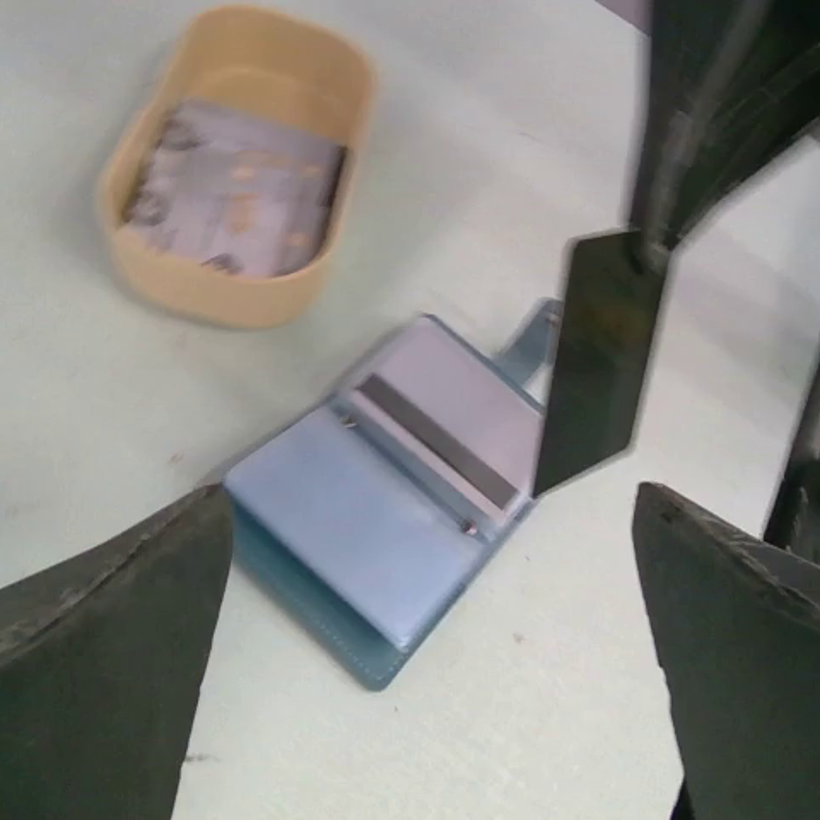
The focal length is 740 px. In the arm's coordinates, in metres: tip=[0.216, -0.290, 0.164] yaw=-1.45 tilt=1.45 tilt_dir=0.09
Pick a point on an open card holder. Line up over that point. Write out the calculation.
Open card holder: at (369, 513)
Where the gripper would land: (309, 674)
Offset right in the picture ≈ 0.017 m
Offset up in the picture ≈ 0.064 m
Picture right, in the arm's axes = (cos(yaw), sin(yaw)) = (cos(-1.45), sin(-1.45)) = (0.121, -0.993)
Picture up, in the arm's axes = (-sin(yaw), cos(yaw)) = (0.993, 0.121)
Move = offset right * picture right + offset up * picture up = 0.017 * (0.121, -0.993) + 0.064 * (0.993, 0.121) = (0.066, -0.009) m
Target = tip + move = (0.216, -0.290) + (0.066, -0.009) = (0.282, -0.299) m
Length of the move = sqrt(0.066^2 + (-0.009)^2) = 0.067 m
Lined up before the move (within 0.02 m)? 0.067 >= 0.02, so no
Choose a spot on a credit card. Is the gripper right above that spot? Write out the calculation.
Credit card: at (597, 368)
Where the gripper would land: (309, 674)
Offset right in the picture ≈ 0.060 m
Offset up in the picture ≈ 0.065 m
Picture right, in the arm's axes = (cos(yaw), sin(yaw)) = (cos(-1.45), sin(-1.45)) = (0.121, -0.993)
Picture up, in the arm's axes = (-sin(yaw), cos(yaw)) = (0.993, 0.121)
Move = offset right * picture right + offset up * picture up = 0.060 * (0.121, -0.993) + 0.065 * (0.993, 0.121) = (0.072, -0.052) m
Target = tip + move = (0.216, -0.290) + (0.072, -0.052) = (0.288, -0.342) m
Length of the move = sqrt(0.072^2 + (-0.052)^2) = 0.089 m
Lined up (within 0.02 m)? 0.089 >= 0.02, so no
